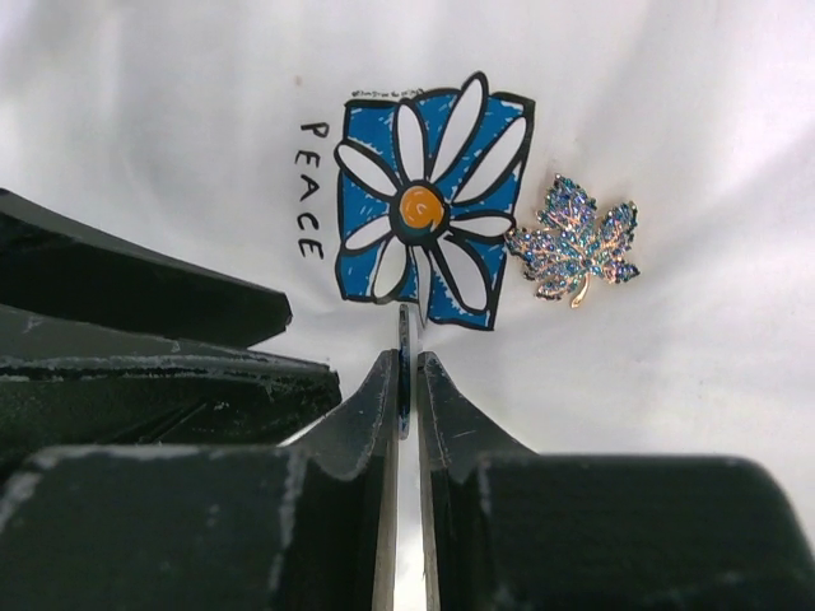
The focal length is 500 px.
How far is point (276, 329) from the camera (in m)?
0.156
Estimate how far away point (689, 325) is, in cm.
15.3
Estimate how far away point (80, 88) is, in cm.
19.2
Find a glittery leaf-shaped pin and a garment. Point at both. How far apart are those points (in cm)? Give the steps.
Glittery leaf-shaped pin: pixel (569, 251), depth ≈ 15.9 cm
Garment: pixel (154, 117), depth ≈ 18.6 cm
Difference in the image plane ≈ 15.7 cm
Depth difference = 18.6 - 15.9 = 2.7 cm
Total distance = √(difference in the image plane² + depth difference²) = √(15.7² + 2.7²) = 15.9 cm
